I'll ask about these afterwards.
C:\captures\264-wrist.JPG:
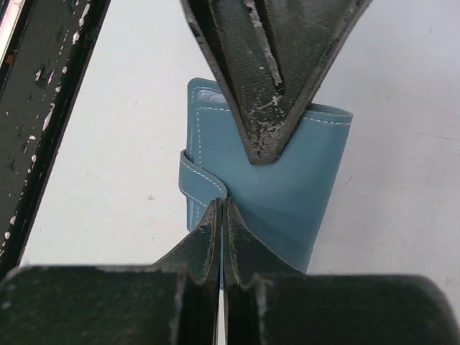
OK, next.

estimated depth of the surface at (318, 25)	4.2 in
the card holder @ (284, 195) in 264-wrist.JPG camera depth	5.9 in
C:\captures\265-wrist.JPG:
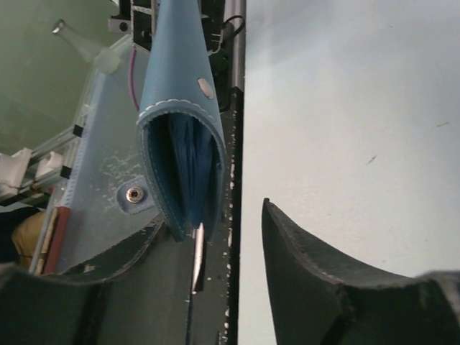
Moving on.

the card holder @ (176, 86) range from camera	3.1 in
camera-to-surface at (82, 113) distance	34.6 in
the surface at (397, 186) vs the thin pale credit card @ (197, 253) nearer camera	The surface at (397, 186)
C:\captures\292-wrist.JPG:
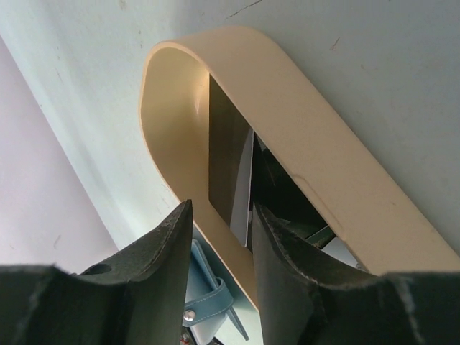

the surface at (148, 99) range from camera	6.5 in
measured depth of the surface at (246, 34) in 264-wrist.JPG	4.6 in
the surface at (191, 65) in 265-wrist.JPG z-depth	3.6 in
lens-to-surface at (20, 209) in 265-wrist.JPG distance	39.3 in
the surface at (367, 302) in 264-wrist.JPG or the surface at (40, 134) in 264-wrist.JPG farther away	The surface at (40, 134) in 264-wrist.JPG
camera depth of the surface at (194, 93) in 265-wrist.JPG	3.2 in
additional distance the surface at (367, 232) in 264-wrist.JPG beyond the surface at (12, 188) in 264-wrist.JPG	3.2 in
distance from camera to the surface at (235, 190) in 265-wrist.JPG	17.0 in
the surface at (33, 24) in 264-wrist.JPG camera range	10.2 in
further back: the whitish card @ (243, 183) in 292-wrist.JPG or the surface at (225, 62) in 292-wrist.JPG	The whitish card @ (243, 183) in 292-wrist.JPG
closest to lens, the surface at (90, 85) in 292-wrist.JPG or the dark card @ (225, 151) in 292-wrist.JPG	The dark card @ (225, 151) in 292-wrist.JPG
